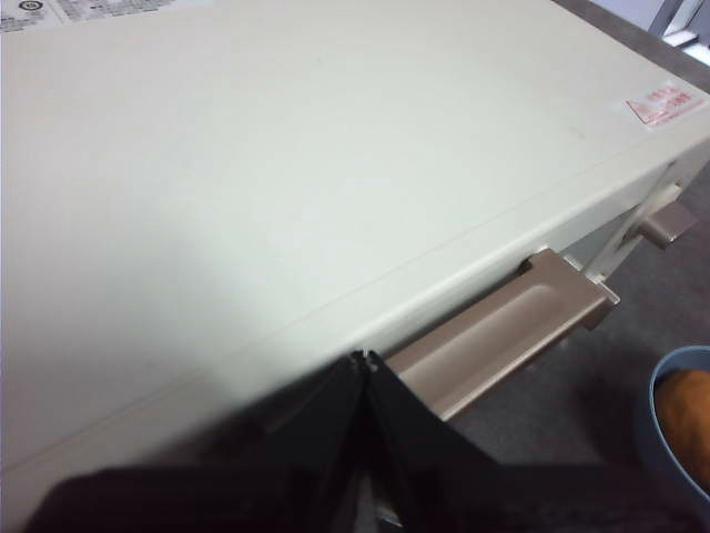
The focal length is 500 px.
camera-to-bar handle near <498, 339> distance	0.158 metres
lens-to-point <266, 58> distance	0.224 metres
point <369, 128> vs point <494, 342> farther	point <369, 128>
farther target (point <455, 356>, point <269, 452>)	point <455, 356>
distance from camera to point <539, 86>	0.233 metres
